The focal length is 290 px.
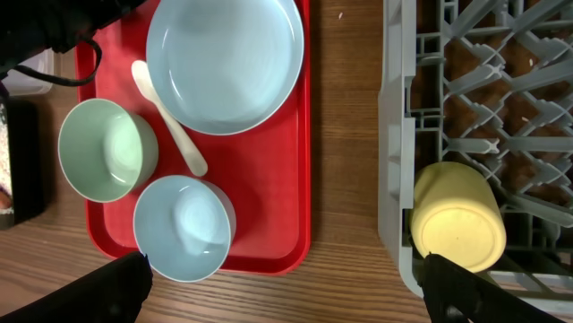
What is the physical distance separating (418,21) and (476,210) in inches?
7.63

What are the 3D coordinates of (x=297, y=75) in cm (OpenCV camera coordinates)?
(1.5, -8.8, 30.0)

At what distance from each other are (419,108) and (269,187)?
0.180 metres

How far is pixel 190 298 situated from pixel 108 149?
22.2 centimetres

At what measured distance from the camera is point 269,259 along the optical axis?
34.3cm

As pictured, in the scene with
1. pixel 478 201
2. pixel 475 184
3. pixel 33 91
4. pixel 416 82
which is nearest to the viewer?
pixel 478 201

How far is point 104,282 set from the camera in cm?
7.2

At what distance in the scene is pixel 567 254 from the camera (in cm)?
25.9

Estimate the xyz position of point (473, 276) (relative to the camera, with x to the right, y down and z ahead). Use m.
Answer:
(0.049, 0.030, 0.074)

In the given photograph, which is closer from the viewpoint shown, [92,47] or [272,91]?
[272,91]

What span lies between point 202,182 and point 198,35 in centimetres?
17.1

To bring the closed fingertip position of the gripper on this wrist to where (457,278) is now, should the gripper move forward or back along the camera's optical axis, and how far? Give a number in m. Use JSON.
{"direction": "back", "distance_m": 0.018}

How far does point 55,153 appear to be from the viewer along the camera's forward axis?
40.8 centimetres

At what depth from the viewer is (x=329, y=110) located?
1.040 feet

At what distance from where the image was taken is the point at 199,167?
346mm

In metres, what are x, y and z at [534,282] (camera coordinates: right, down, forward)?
(0.189, 0.091, 0.217)

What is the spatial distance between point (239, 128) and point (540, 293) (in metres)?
0.290

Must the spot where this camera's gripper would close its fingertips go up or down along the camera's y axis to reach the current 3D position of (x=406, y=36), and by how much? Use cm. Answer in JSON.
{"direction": "up", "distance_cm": 12.1}

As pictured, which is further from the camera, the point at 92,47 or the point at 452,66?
the point at 92,47

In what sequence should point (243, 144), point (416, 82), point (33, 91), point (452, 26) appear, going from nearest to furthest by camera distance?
1. point (452, 26)
2. point (416, 82)
3. point (243, 144)
4. point (33, 91)

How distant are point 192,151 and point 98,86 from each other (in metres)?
0.164

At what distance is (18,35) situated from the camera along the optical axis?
0.213 meters

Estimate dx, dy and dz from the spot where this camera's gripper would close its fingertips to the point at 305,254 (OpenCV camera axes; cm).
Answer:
(2.5, 6.8, 22.4)

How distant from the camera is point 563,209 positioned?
0.209 meters

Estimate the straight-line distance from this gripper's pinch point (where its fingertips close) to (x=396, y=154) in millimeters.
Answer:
162

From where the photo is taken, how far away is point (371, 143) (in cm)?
31.0

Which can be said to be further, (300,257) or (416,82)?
(300,257)
